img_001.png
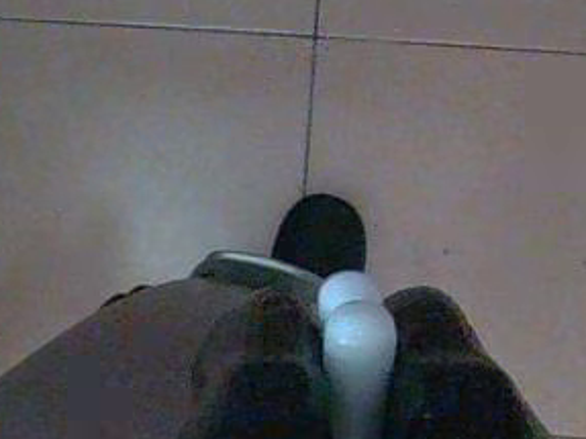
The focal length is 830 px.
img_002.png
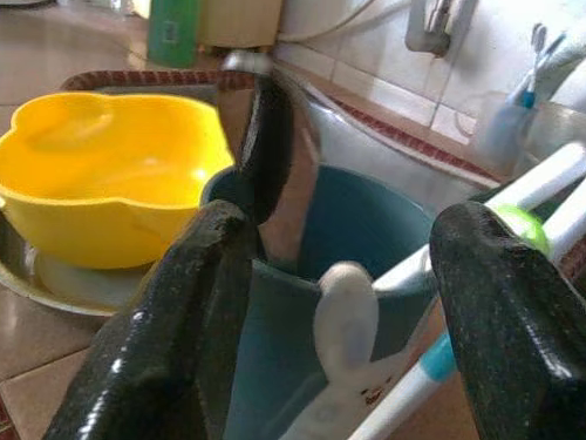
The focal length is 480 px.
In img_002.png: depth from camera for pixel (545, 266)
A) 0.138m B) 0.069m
B

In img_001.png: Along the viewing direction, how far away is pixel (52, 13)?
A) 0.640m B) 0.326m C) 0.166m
A

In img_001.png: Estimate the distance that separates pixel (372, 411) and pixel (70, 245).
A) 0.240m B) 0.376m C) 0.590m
C

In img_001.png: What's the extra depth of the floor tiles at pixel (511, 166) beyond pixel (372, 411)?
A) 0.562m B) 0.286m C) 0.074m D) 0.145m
A

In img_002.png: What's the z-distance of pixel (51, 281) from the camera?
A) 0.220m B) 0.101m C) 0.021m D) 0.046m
A

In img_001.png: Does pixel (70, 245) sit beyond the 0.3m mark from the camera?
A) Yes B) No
A

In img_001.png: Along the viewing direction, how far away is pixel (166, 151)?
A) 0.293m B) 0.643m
B

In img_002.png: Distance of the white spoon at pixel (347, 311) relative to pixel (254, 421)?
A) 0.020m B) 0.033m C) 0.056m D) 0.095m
C

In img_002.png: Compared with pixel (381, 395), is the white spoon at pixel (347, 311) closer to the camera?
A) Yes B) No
A

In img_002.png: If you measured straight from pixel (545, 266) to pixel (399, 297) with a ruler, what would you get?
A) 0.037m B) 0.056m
B

